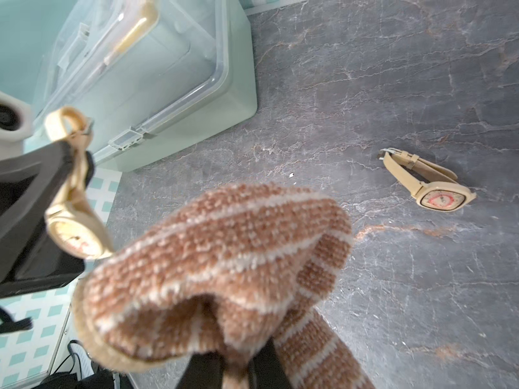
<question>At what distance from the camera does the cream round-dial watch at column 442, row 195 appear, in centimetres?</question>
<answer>Roughly 20.1 cm.</answer>
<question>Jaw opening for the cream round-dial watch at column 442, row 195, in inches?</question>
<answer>It's about 1.5 in across.</answer>
